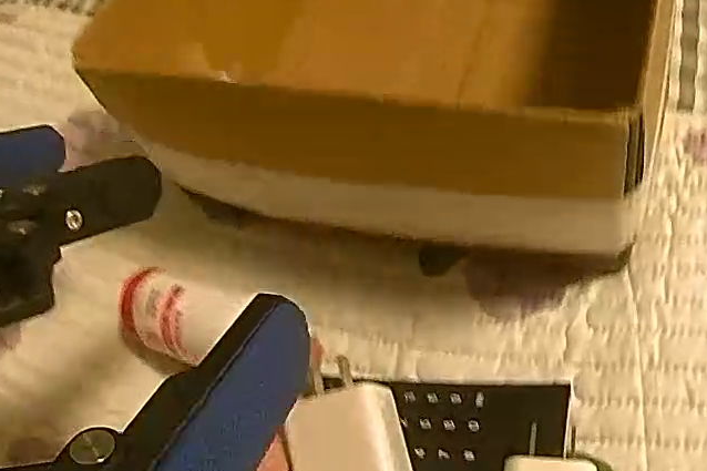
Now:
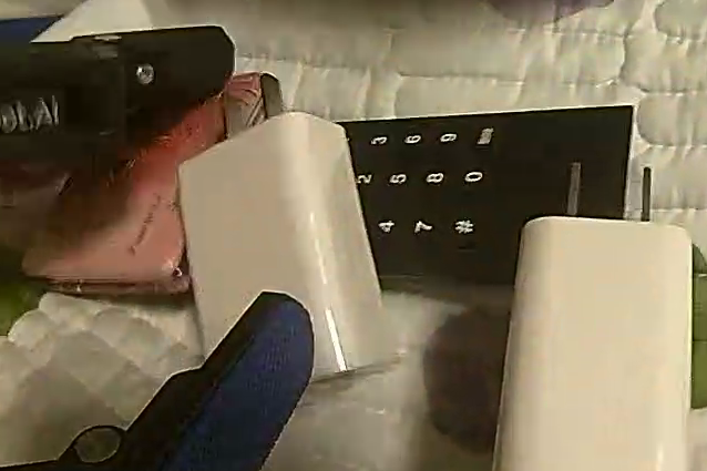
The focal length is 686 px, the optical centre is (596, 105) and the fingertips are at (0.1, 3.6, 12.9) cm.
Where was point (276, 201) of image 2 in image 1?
[351, 436]
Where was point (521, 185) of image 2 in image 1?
[502, 429]
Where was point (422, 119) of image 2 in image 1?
[437, 383]
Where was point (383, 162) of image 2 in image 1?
[414, 411]
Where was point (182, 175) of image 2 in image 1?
[287, 422]
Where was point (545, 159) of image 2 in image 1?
[516, 415]
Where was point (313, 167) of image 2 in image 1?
[376, 418]
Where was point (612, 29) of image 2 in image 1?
[558, 325]
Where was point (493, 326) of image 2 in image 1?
out of view
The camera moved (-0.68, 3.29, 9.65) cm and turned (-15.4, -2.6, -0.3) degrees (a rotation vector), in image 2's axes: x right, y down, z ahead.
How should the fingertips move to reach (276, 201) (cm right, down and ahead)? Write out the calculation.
In image 1: (351, 436)
Lens distortion: too large to triangulate
Estimated depth ~ 11.9 cm
Right of the camera ~ -6.1 cm
Down from the camera ~ 1.8 cm
Offset = (right, down, depth) - fingertips = (-6.1, 1.8, 11.9) - (0.1, 3.6, 12.9) = (-6.2, -1.8, -1.0) cm
Would closing now pinch that exact spot? no
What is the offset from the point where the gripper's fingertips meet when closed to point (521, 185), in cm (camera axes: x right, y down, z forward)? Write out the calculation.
In image 1: (502, 429)
Lens distortion: too large to triangulate
Estimated depth ~ 13.7 cm
Right of the camera = (x - centre x) * depth / focal length = (521 - 596) * 13.7 / 686 = -1.5 cm
Down from the camera = (y - centre y) * depth / focal length = (185 - 105) * 13.7 / 686 = 1.6 cm
Offset = (right, down, depth) - fingertips = (-1.5, 1.6, 13.7) - (0.1, 3.6, 12.9) = (-1.6, -2.0, 0.8) cm
Would closing now pinch that exact spot? maybe
